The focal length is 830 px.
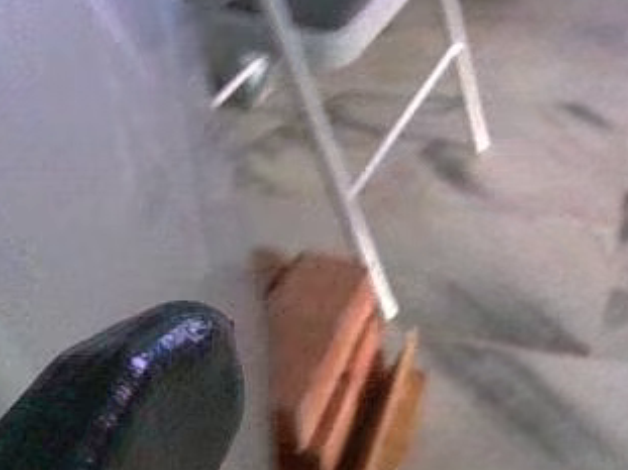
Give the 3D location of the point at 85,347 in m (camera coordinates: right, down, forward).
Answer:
(-0.023, 0.012, 0.087)

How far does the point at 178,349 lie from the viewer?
87 millimetres

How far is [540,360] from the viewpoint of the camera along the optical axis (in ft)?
3.272

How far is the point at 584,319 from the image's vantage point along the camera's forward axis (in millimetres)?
1038

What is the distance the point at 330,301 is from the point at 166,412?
778mm

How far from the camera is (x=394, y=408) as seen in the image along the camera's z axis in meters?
0.936

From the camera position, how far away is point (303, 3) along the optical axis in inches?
35.77

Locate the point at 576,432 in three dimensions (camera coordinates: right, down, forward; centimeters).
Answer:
(30.3, 22.9, 91.2)

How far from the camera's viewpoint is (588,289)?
3.538 feet

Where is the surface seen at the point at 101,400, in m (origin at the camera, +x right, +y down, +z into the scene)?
(-0.018, 0.014, 0.073)

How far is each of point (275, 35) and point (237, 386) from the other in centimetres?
77.5

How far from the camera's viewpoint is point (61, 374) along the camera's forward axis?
0.080 metres

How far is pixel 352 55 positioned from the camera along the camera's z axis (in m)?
0.893

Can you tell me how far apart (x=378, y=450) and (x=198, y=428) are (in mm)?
791

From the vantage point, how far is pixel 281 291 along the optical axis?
87.2cm

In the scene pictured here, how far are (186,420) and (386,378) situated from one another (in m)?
0.855
